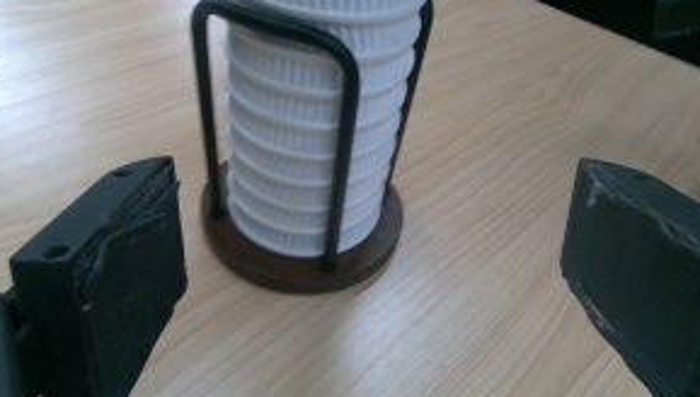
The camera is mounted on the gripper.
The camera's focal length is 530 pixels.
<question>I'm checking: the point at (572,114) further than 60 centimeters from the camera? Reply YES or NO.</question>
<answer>NO</answer>
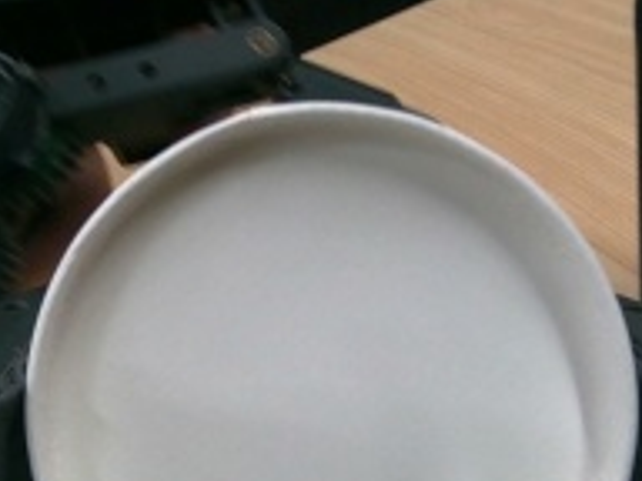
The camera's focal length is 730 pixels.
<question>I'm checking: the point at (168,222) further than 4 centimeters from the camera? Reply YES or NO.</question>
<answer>YES</answer>
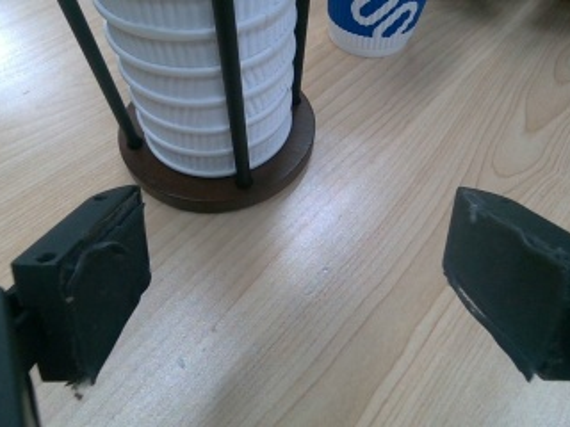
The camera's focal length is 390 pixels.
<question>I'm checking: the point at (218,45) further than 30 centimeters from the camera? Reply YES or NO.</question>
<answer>NO</answer>
